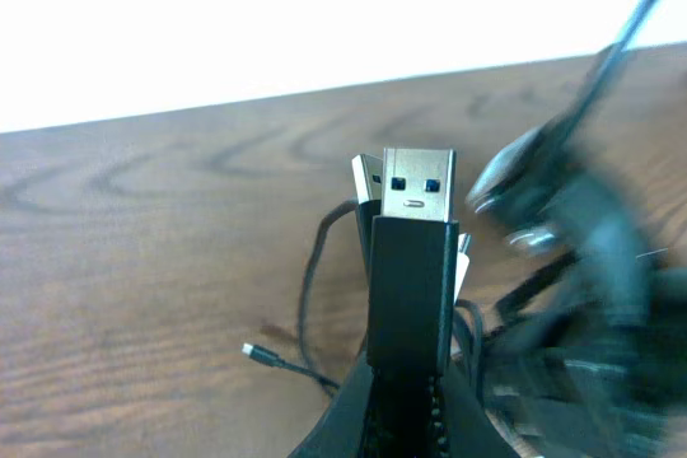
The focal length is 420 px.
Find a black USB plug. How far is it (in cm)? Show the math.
Position in the image: (416, 230)
Edge pixels: (408, 380), (418, 151)
Span in the image = √((418 − 408)² + (380 − 151)²) = 229 px
True span ≈ 4.7 cm
Depth = focal length × true span / span in the image = 420 × 4.7 / 229 = 8.6 cm
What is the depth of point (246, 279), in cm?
40.2
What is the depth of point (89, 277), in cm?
38.2
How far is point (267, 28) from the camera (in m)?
0.463
